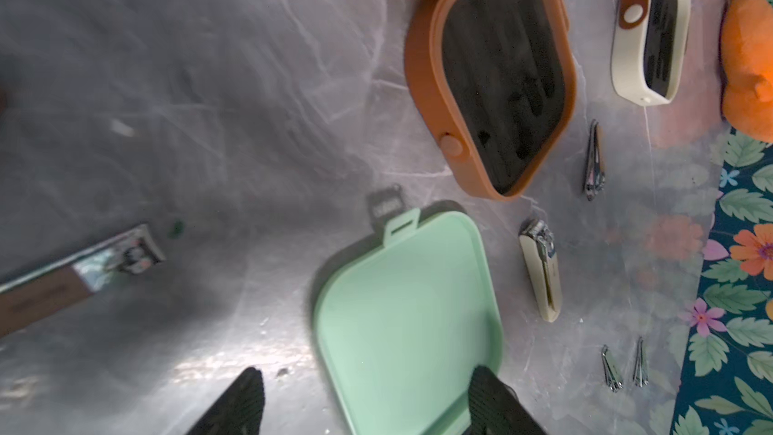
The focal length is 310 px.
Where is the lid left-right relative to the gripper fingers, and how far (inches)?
0.7 in to the right
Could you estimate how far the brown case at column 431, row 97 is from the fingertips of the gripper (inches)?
4.4 in
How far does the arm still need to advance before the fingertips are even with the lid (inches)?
2.3 in
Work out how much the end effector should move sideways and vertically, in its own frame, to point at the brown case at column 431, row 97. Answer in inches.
1.1 in to the right, then 2.6 in up
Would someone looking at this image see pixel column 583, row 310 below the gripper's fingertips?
no
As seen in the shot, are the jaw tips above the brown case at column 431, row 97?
no
